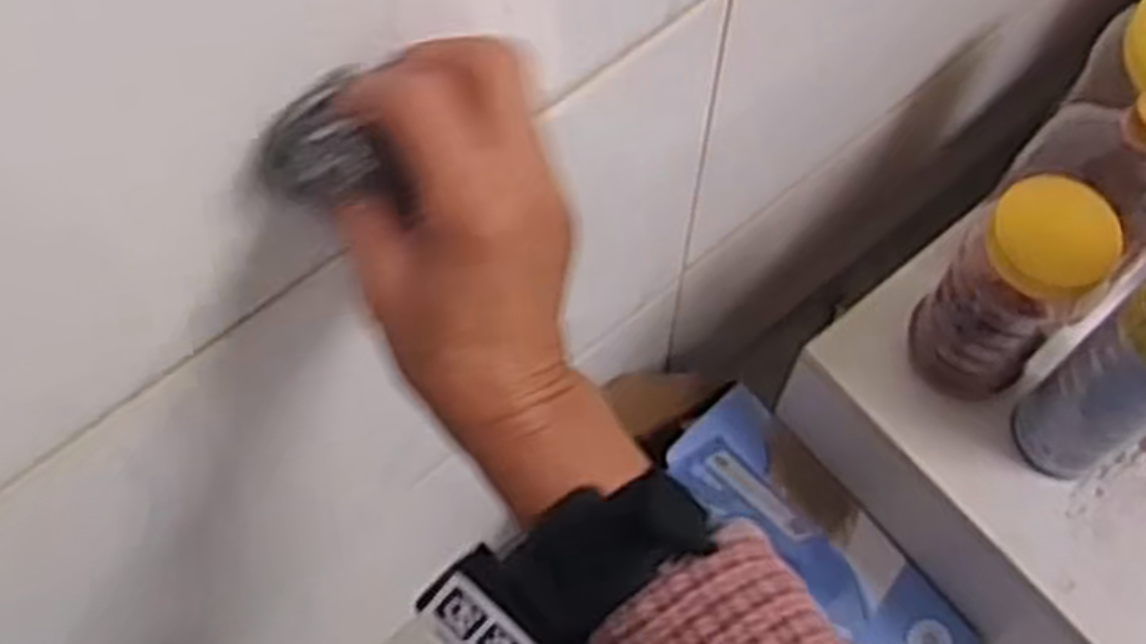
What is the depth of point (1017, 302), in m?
0.682
